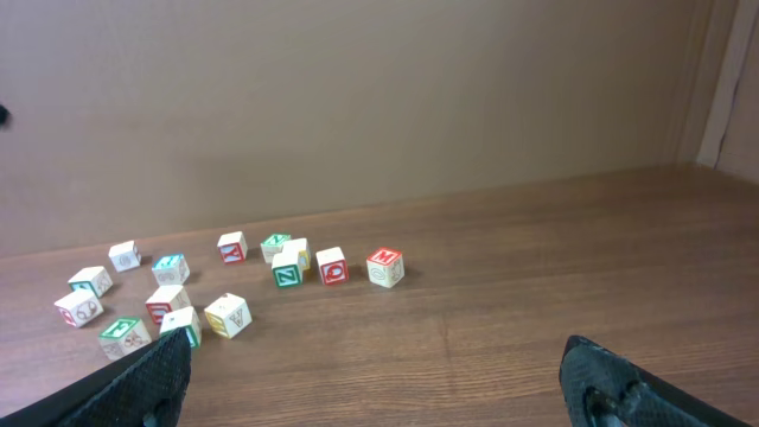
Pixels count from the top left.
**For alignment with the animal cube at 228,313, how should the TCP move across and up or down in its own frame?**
14.8 centimetres left; 17.9 centimetres down

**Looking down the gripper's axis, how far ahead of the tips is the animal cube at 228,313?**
23.2 centimetres

